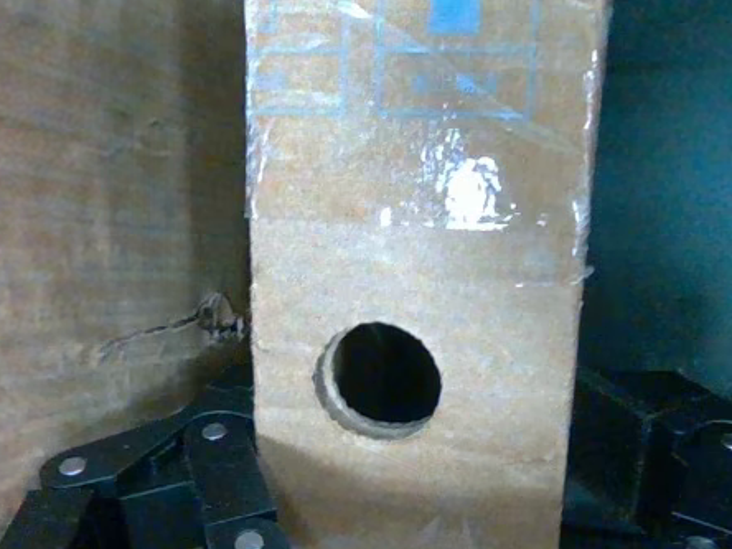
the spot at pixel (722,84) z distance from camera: 9.1 inches
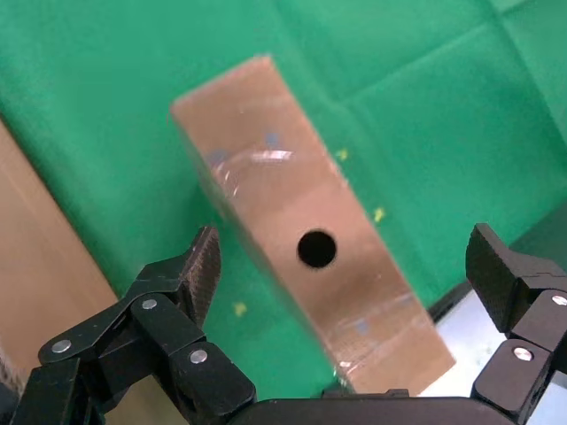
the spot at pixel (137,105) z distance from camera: 16.1 inches
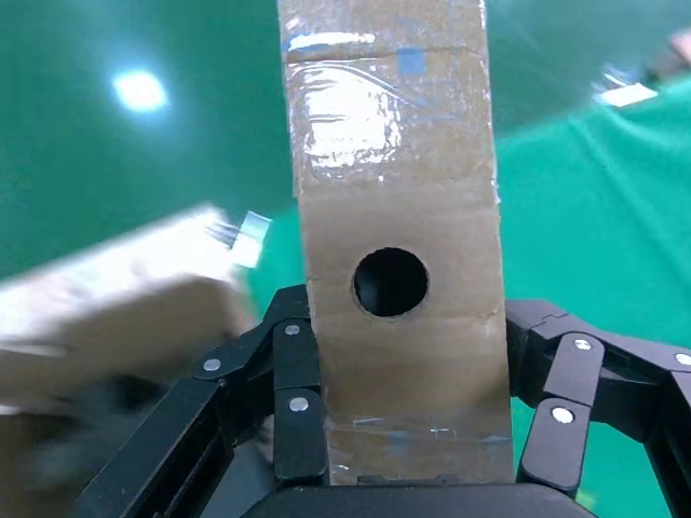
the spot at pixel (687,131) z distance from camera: 29.0 inches
